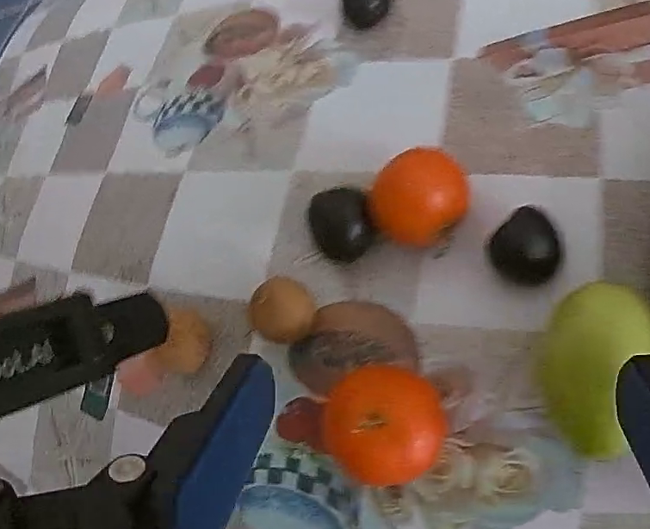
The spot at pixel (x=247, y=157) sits 250 mm from the camera.
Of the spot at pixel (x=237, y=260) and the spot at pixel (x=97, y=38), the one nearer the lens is the spot at pixel (x=237, y=260).
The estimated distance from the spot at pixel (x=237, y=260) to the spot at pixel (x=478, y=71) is 135 mm.
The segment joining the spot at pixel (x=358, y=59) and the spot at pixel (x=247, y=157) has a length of 72 mm.
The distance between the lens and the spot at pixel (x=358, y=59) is 245 mm.
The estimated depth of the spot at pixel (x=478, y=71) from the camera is 216 mm.
